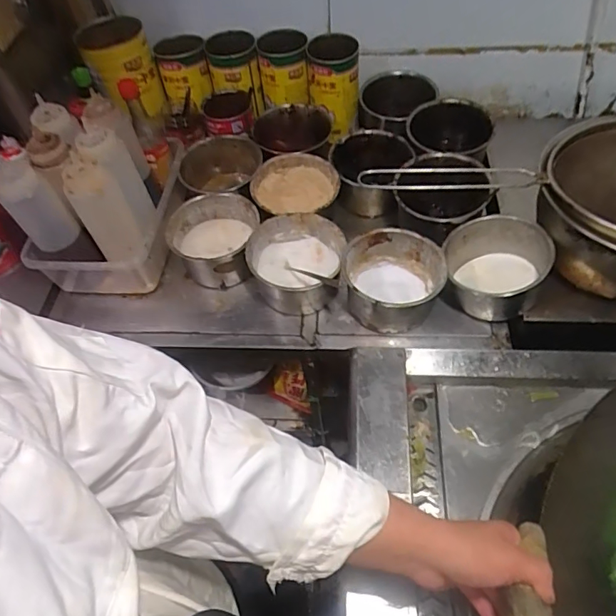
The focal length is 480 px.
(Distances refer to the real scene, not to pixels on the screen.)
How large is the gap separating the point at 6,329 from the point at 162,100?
827mm

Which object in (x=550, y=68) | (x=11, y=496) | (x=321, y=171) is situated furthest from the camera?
(x=550, y=68)

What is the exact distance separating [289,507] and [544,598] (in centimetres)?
22.2

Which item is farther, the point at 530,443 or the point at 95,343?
the point at 530,443

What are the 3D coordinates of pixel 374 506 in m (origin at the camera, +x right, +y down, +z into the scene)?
(0.053, 0.159, 0.381)

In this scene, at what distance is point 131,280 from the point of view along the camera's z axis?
2.577 ft

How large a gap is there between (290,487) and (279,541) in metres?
0.043

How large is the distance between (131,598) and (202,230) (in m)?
0.671

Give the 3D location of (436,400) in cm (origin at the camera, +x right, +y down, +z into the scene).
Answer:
(19.2, 13.8, 71.3)

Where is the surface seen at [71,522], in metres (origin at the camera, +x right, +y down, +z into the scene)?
(-0.118, 0.107, 0.239)

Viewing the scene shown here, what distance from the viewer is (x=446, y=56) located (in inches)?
37.39

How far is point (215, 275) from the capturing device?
790 mm

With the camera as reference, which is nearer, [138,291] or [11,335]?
[11,335]

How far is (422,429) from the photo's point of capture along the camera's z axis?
0.694 meters

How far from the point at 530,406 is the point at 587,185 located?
1.103 ft

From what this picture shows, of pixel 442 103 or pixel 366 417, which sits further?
pixel 442 103

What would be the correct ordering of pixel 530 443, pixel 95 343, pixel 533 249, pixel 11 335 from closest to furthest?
pixel 11 335, pixel 95 343, pixel 530 443, pixel 533 249

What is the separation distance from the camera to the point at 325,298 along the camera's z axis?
30.62 inches

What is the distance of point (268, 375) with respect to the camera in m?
1.039

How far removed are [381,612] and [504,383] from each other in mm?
354

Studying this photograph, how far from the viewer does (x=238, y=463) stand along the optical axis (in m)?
0.349

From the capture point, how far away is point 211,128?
915 mm

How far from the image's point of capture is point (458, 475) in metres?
0.651
